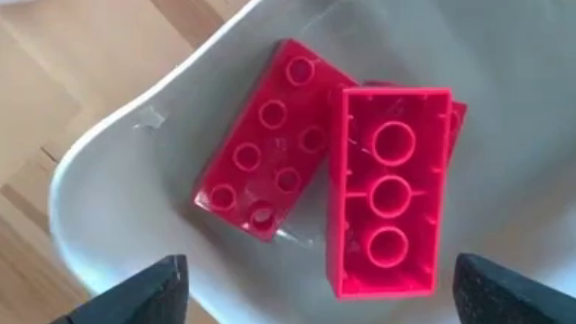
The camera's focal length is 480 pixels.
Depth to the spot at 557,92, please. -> approx. 19.0 cm
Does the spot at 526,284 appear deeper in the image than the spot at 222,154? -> no
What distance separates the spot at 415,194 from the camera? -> approx. 14.5 cm
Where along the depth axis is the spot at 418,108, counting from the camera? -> approx. 14.1 cm
